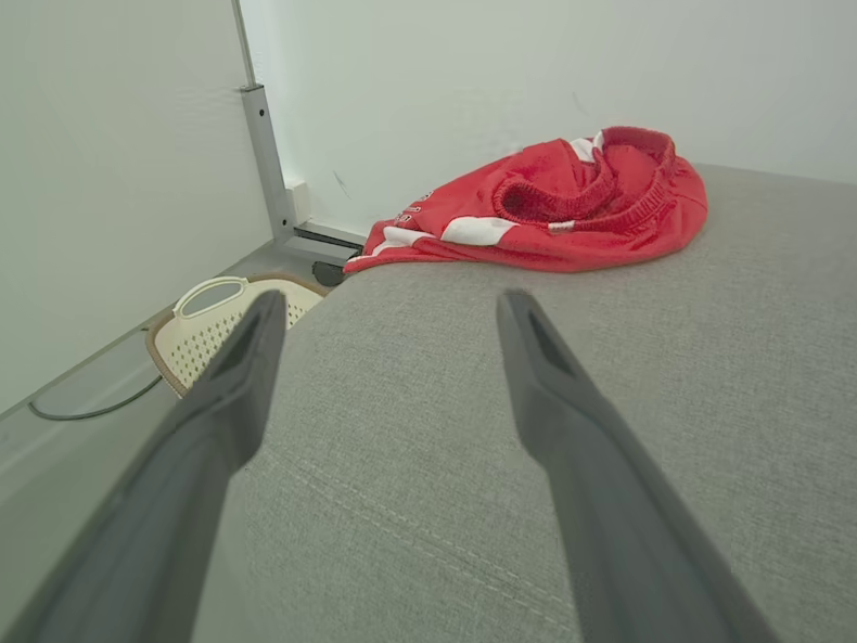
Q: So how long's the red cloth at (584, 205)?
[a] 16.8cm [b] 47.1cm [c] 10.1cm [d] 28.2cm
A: d
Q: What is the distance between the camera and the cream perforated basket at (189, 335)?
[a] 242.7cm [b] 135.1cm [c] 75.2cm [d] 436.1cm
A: c
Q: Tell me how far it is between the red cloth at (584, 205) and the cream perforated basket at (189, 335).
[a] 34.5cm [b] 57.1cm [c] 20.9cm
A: b
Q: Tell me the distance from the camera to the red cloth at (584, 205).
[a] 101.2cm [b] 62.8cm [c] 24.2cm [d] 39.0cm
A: d
